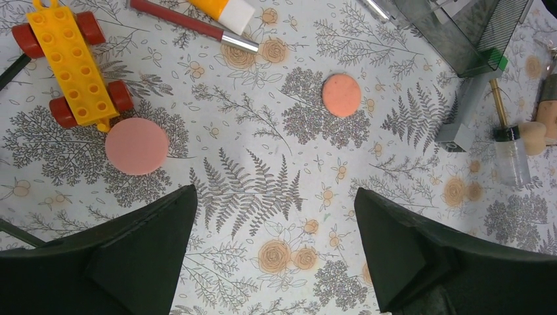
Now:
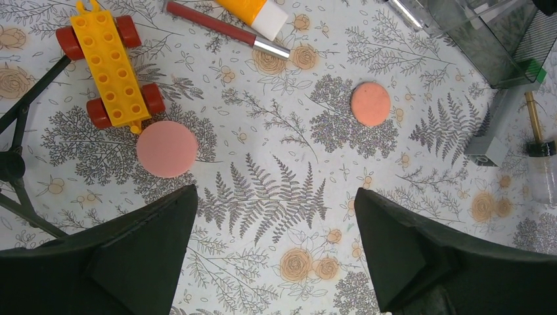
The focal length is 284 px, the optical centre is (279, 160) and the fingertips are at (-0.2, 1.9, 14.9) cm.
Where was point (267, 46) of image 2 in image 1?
[235, 41]
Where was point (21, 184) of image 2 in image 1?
out of view
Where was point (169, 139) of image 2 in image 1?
[139, 136]
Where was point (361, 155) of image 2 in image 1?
[334, 146]
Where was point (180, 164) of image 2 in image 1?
[152, 161]
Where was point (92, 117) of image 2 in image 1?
[56, 116]
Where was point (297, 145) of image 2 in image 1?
[270, 138]
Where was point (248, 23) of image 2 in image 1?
[215, 17]
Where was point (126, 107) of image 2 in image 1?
[91, 105]
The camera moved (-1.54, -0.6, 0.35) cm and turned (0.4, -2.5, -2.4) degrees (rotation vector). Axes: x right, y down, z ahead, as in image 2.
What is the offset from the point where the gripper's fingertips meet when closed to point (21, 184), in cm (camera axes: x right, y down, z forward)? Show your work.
Same point in image 1: out of view, so can't triangulate
Depth ≈ 23.8 cm
Right of the camera ≈ -22.0 cm
Down from the camera ≈ 2.0 cm
Offset = (right, down, depth) - fingertips = (-22.0, 2.0, 23.8) - (-0.2, 1.9, 14.9) = (-21.8, 0.1, 8.9) cm
Between the fingers? no
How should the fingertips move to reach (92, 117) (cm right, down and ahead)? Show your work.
Same point in image 1: (56, 116)
Lens distortion: small, but there's too little parallax to triangulate reliably
Depth ≈ 24.2 cm
Right of the camera ≈ -16.2 cm
Down from the camera ≈ -3.8 cm
Offset = (right, down, depth) - fingertips = (-16.2, -3.8, 24.2) - (-0.2, 1.9, 14.9) = (-16.0, -5.7, 9.3) cm
Between the fingers? no
